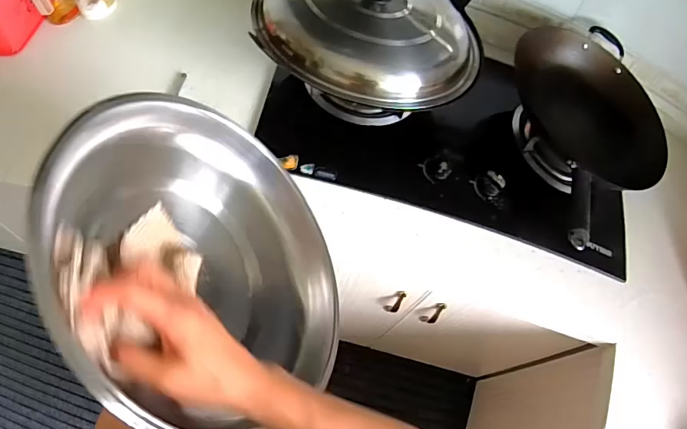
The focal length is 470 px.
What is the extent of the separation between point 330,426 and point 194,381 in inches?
4.12

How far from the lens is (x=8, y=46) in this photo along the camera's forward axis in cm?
82.1

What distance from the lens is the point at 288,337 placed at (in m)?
0.454

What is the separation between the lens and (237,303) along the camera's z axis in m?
0.478

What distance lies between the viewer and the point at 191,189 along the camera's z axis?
41.7 cm

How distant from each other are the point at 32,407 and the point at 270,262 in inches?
51.13

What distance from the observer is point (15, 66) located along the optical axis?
0.826 m

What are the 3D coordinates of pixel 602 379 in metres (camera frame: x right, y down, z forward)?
(0.482, 0.251, 0.717)

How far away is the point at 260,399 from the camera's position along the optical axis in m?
0.307

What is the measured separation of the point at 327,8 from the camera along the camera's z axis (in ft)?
2.201

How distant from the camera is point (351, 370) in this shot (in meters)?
1.457

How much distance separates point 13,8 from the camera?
777 millimetres

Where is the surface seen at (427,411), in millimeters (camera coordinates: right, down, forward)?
(290, 593, 1389)

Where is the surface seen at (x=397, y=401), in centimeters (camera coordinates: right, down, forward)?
(19.0, 56.8, 140.3)
